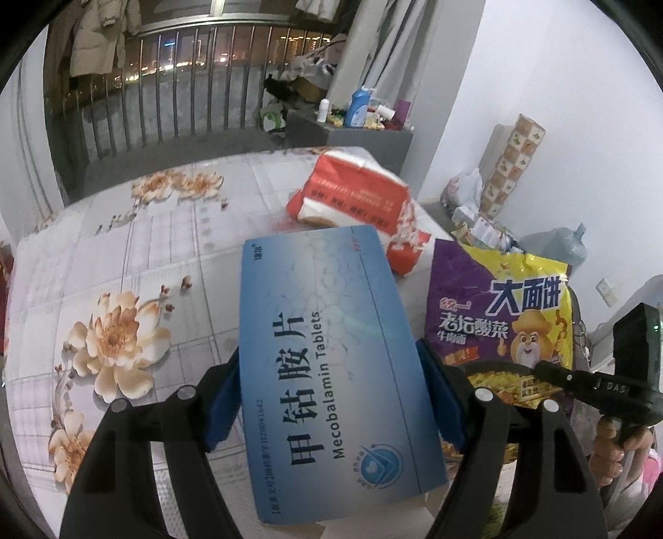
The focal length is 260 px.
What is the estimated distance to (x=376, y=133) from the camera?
984mm

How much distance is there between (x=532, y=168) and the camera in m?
1.079

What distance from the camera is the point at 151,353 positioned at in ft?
0.561

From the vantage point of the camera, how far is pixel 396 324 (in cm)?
9.7

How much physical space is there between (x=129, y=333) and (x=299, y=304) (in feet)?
0.629

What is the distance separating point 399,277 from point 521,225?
1.590 meters

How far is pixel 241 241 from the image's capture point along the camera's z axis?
0.895 ft

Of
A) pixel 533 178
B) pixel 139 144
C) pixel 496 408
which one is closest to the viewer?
pixel 496 408

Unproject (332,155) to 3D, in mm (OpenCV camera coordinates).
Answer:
(1, -132, 248)

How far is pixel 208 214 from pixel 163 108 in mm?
2072

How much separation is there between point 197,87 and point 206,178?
1961 millimetres

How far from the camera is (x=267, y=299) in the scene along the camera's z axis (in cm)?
10.1

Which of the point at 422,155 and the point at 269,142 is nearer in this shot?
the point at 422,155

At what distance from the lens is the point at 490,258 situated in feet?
0.720

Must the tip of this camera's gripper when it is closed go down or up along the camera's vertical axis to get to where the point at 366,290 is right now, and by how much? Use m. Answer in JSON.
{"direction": "up", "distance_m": 0.030}

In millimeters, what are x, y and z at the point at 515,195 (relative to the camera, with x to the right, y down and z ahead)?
(1180, -541, 1260)

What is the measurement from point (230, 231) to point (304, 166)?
199 millimetres

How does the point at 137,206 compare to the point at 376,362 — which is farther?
the point at 137,206

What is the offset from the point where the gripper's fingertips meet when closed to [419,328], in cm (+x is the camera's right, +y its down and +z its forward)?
(8.8, 1.3, 11.0)

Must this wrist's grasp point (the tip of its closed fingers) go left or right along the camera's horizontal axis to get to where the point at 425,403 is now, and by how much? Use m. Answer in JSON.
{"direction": "right", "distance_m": 0.034}

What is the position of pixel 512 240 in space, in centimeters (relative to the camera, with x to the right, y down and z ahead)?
(113.9, -24.8, 129.4)

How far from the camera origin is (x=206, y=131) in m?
1.731

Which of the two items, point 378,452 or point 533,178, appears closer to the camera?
point 378,452

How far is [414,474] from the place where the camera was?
63mm

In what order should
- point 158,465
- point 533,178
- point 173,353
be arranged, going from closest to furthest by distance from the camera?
point 158,465 < point 173,353 < point 533,178

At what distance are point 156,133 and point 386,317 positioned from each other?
237.5 centimetres

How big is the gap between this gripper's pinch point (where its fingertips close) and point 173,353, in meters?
0.142
